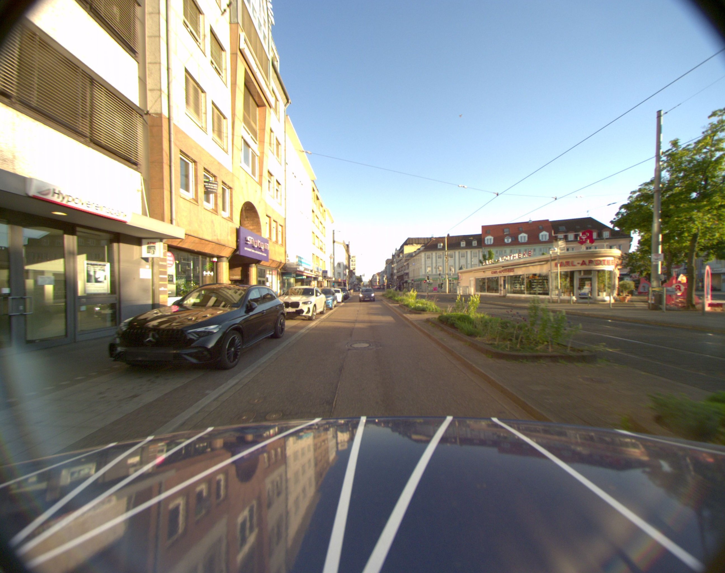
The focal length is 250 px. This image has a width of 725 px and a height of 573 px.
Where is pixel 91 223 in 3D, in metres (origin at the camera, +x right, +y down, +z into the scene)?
(-6.10, -1.47, 5.69)

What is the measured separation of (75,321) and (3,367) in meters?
1.61

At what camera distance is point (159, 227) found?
7393mm

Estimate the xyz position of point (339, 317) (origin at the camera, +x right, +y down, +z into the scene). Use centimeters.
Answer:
(-130, 154, 1369)

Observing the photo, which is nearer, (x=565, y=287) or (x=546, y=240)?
(x=565, y=287)

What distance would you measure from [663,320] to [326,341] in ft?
48.7

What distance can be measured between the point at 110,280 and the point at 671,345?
610 inches

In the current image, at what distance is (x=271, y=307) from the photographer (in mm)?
7233

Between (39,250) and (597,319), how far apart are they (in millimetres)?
21025

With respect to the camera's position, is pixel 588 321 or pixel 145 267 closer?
pixel 145 267

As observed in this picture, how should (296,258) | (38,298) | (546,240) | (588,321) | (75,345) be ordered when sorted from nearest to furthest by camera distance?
1. (75,345)
2. (38,298)
3. (588,321)
4. (296,258)
5. (546,240)

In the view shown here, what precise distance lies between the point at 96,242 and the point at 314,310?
7651mm

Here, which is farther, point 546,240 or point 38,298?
point 546,240

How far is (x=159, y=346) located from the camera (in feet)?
13.5

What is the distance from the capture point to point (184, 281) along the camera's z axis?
16.0 m

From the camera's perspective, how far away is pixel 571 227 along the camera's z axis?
2336 inches

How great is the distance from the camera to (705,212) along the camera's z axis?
1375 centimetres

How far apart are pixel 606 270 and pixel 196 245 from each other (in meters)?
26.7

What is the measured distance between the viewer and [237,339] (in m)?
5.23

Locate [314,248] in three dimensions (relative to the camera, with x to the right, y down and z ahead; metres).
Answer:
(-7.13, -5.94, 36.59)

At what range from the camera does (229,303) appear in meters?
7.42

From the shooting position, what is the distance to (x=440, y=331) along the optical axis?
8.20 metres

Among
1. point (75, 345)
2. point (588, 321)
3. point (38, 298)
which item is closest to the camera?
point (75, 345)
